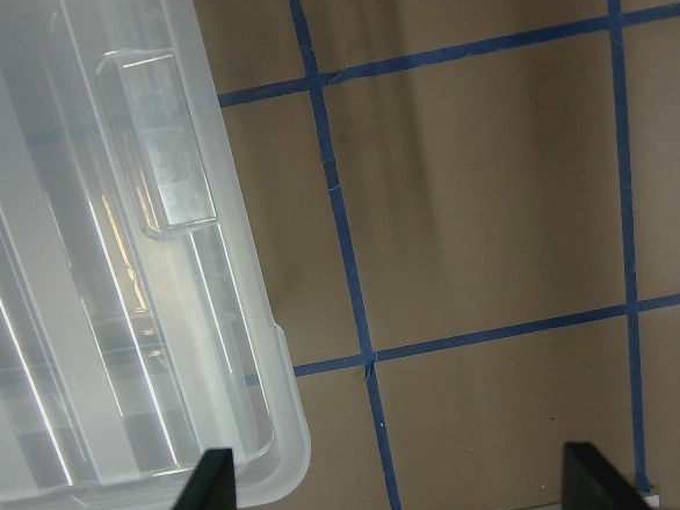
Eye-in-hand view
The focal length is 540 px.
### Compute the depth of the surface at column 590, row 351 in camera coordinates.
About 18.9 inches

### Tell me the distance between the camera and the surface at column 499, row 437.
About 19.7 inches

### 7 inches — is the surface at column 673, row 271 closer than that to the camera?
No

### How far is the surface at column 498, row 250 from where the picture was taken?
About 18.0 inches

### So how far away from us is the surface at column 564, row 161 in this picture?
About 17.2 inches

